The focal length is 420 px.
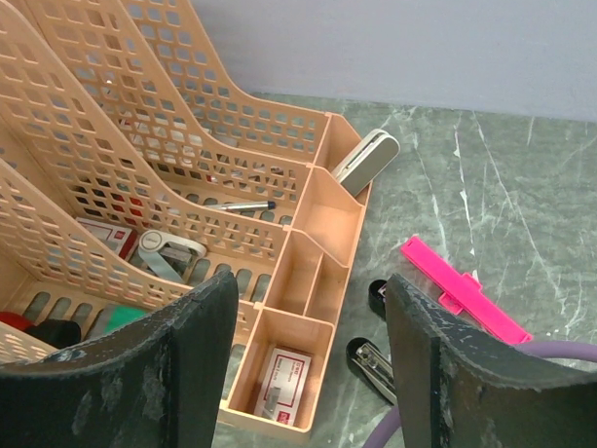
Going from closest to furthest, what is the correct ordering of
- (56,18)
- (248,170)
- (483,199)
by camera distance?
1. (56,18)
2. (248,170)
3. (483,199)

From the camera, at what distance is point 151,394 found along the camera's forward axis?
0.077 metres

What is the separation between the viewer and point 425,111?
610mm

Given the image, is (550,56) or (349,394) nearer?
(349,394)

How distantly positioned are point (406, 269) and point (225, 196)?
0.232 m

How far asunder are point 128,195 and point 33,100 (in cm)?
11.4

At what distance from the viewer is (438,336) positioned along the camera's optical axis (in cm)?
8.6

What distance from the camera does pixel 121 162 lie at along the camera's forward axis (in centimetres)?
38.9

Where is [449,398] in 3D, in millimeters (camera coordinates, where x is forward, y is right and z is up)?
(71, 26, -30)

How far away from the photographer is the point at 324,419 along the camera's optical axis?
0.379 meters

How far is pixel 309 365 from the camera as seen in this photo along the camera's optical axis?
0.387 metres

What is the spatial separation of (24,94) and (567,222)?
0.578 metres

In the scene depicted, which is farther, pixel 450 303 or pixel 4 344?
pixel 450 303

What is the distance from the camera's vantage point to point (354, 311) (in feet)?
1.433

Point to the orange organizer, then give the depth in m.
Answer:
(325, 217), 0.471 m

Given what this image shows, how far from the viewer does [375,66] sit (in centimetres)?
58.3

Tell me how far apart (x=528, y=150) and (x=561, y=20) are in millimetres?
164

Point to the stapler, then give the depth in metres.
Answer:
[370,365], 0.378 metres

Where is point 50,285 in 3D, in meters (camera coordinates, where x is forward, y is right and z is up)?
(0.452, -0.257, -0.064)
